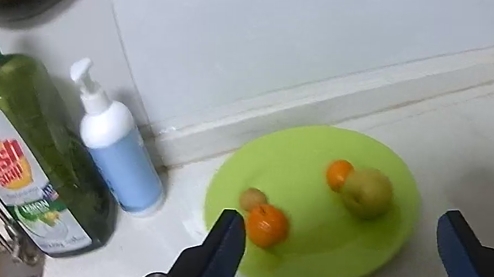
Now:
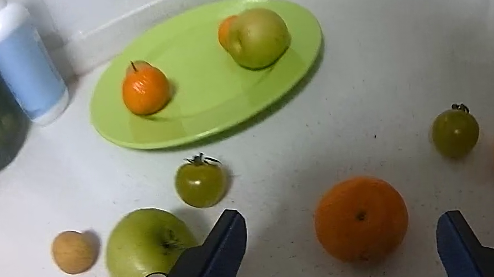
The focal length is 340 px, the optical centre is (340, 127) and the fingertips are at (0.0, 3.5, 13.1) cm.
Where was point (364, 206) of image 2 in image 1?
out of view
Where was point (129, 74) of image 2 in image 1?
[254, 212]
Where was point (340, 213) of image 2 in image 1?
out of view
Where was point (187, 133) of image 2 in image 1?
out of view
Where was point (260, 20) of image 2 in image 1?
[373, 184]
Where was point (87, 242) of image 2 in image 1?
out of view
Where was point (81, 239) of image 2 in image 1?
out of view
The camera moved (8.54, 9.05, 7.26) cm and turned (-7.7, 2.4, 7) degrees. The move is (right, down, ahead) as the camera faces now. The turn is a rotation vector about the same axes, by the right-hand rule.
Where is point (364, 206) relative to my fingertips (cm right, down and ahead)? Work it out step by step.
In image 1: out of view, so can't triangulate
Estimated depth ≈ 14.2 cm
Right of the camera = (x - centre x) · depth / focal length = (364 - 340) · 14.2 / 340 = 1.0 cm
Down from the camera = (y - centre y) · depth / focal length = (206 - 127) · 14.2 / 340 = 3.3 cm
From the fingertips = (right, down, depth) - fingertips = (1.0, 3.3, 14.2) - (0.0, 3.5, 13.1) = (1.0, -0.2, 1.1) cm
Would the fingertips close on that exact spot? maybe
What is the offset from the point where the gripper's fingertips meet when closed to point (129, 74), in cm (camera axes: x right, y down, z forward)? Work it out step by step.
In image 1: (254, 212)
Lens distortion: too large to triangulate
Estimated depth ≈ 22.9 cm
Right of the camera ≈ -16.7 cm
Down from the camera ≈ -4.3 cm
From the fingertips = (right, down, depth) - fingertips = (-16.7, -4.3, 22.9) - (0.0, 3.5, 13.1) = (-16.7, -7.8, 9.8) cm
Would the fingertips close on that exact spot? no
